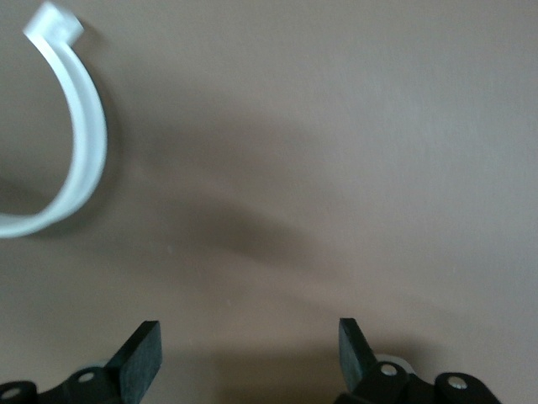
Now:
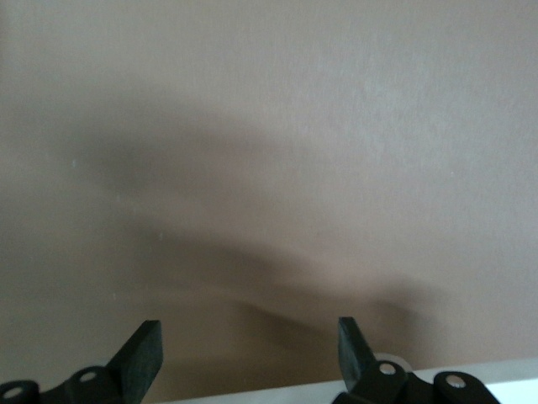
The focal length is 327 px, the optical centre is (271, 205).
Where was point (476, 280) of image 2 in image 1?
[471, 354]
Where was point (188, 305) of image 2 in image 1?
[244, 358]
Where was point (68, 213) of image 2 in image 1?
[161, 288]
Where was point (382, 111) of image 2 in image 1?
[400, 230]
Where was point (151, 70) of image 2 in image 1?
[230, 195]
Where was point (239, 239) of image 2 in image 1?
[286, 313]
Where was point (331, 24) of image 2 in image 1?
[364, 169]
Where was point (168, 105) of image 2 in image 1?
[240, 219]
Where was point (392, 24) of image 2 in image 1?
[411, 170]
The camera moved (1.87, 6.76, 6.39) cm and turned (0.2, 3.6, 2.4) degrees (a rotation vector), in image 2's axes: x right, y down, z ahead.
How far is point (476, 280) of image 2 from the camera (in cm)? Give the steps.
Same point in image 1: (471, 354)
Lens distortion: small
With the camera's turn undone = (471, 354) rotated by (-0.2, -3.6, -2.4) degrees = (450, 342)
Disparity in y = 342 − 280 = 62 px
Pixels from centre = 342 − 205 = 137 px
Depth = (focal length × move down − pixels from centre × move ahead) ÷ disparity = (327 × 6.76 − 137 × 6.39) ÷ 62 = (2210.52 − 875.43) ÷ 62 = 1335.09 ÷ 62 = 21.5 cm
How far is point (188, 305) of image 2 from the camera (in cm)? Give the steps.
Same point in image 1: (244, 358)
Lens distortion: small
With the camera's turn undone = (244, 358) rotated by (-0.2, -3.6, -2.4) degrees = (230, 362)
Disparity in y = 362 − 305 = 57 px
Pixels from centre = 362 − 205 = 157 px
Depth = (focal length × move down − pixels from centre × move ahead) ÷ disparity = (327 × 6.76 − 157 × 6.39) ÷ 57 = (2210.52 − 1003.23) ÷ 57 = 1207.29 ÷ 57 = 21.2 cm
